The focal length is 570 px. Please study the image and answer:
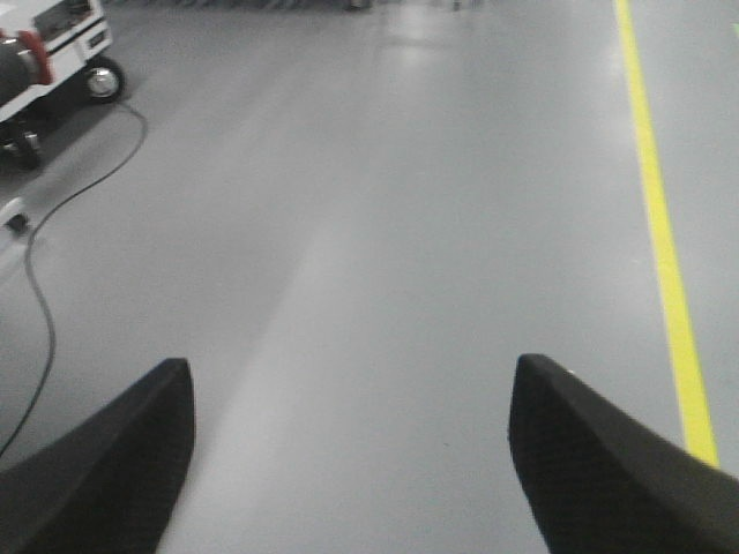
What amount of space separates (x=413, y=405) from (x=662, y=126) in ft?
4.869

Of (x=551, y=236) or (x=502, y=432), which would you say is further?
(x=551, y=236)

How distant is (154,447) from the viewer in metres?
0.098

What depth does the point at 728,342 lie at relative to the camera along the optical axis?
1.352 meters

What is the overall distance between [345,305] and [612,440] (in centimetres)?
142.0

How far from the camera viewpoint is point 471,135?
208.2 cm

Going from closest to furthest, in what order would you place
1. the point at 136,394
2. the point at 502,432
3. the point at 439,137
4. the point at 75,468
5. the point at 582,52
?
the point at 75,468
the point at 136,394
the point at 502,432
the point at 439,137
the point at 582,52

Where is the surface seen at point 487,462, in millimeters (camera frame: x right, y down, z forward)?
(267, 427, 1162)

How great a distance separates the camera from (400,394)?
4.236ft

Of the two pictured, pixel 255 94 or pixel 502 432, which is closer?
pixel 502 432

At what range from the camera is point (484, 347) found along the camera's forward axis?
4.509 feet

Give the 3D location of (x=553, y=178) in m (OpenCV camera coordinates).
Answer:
(0.644, -0.241, 1.867)

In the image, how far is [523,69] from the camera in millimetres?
2444

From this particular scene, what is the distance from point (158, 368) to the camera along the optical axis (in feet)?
0.383

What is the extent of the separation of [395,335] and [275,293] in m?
0.355

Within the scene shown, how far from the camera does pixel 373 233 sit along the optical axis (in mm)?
1707

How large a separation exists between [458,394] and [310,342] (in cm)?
38.2

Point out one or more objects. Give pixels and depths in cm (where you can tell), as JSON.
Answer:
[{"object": "red bracket", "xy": [43, 60], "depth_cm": 104.5}, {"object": "black cable", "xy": [50, 330]}]
